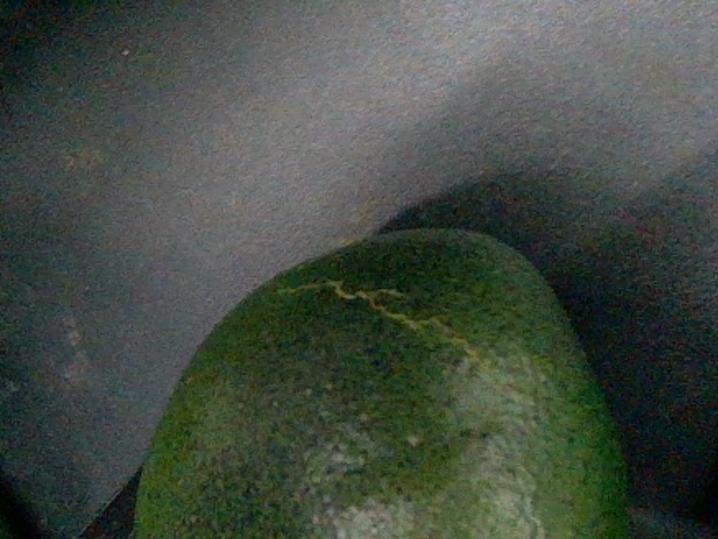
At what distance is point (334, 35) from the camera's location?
0.098 metres

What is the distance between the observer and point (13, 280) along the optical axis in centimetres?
11.9

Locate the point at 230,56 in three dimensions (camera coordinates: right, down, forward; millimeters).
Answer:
(-20, -33, 102)

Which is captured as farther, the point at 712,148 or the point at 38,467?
the point at 38,467

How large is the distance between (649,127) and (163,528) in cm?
8.0

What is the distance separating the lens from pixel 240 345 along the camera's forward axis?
6.7 centimetres

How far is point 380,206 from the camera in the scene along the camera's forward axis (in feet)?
0.335

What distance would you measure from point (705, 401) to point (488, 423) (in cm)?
5.5

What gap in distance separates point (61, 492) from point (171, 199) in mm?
66

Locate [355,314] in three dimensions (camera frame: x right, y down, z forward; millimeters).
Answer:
(0, 4, 64)

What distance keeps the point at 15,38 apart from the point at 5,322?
0.170 ft

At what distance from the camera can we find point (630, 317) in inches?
3.90

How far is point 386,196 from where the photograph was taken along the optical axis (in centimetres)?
10.1

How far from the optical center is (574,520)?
0.061 metres

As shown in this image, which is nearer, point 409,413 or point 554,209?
point 409,413

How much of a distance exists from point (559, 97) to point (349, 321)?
50mm

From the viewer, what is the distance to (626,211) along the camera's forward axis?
96 millimetres

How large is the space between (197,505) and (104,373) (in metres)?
0.064

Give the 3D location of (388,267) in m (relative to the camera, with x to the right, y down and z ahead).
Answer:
(0.003, 0.000, 0.068)

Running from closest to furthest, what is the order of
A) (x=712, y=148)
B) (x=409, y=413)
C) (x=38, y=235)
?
(x=409, y=413)
(x=712, y=148)
(x=38, y=235)

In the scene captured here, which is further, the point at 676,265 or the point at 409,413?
the point at 676,265

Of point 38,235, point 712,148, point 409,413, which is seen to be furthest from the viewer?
point 38,235

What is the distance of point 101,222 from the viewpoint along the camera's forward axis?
0.369 feet
